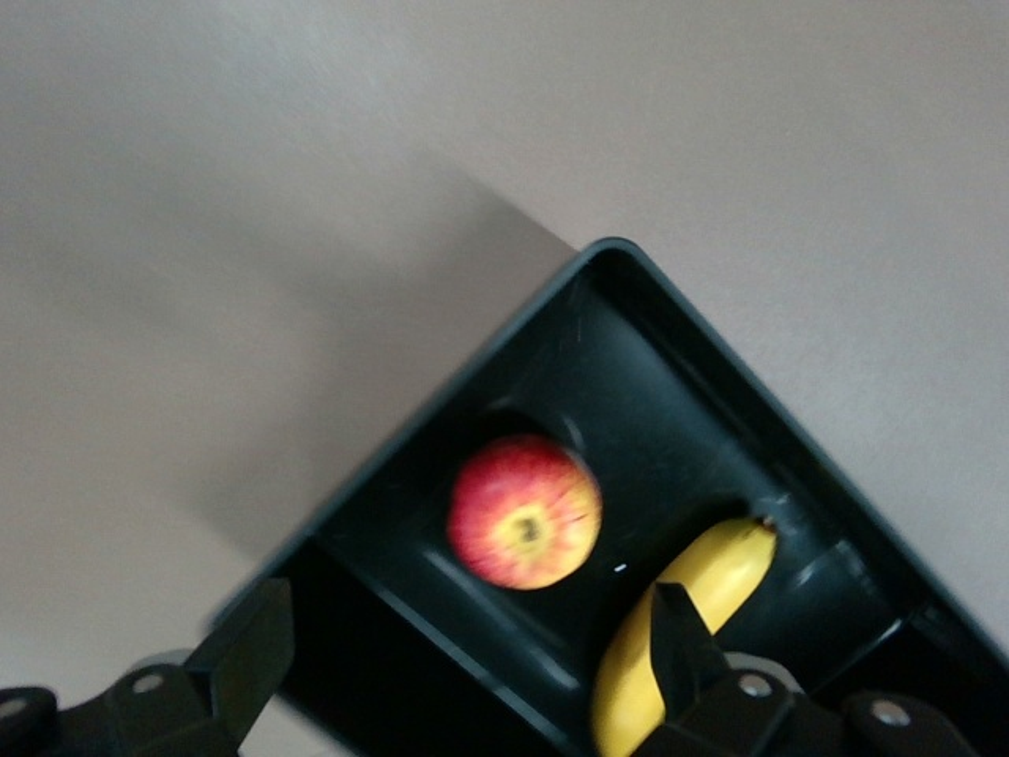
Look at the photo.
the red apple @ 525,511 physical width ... 7.0 cm
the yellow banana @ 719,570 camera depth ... 32.3 cm
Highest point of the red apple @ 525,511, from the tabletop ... 7.0 cm
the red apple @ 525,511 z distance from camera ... 27.9 cm
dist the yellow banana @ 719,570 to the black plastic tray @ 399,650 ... 18.4 cm
